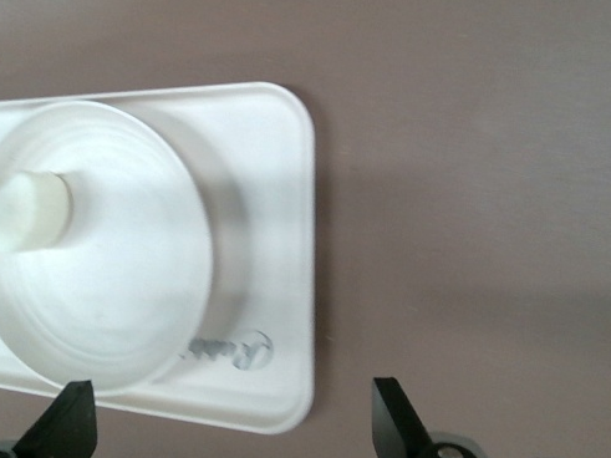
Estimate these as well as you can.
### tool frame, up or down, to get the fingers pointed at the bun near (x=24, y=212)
To aim directly at the bun near (x=24, y=212), the end effector must shift, in its own frame, up.

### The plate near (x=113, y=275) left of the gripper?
yes

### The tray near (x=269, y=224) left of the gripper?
no

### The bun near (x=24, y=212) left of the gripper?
yes

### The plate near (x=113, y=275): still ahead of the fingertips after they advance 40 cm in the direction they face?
no

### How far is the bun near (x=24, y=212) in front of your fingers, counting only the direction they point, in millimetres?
Roughly 167 mm ahead of the tips.

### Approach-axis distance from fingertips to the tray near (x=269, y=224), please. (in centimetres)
It's 15 cm.

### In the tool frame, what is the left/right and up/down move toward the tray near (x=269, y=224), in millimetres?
Move 15 mm to the right and 36 mm up.

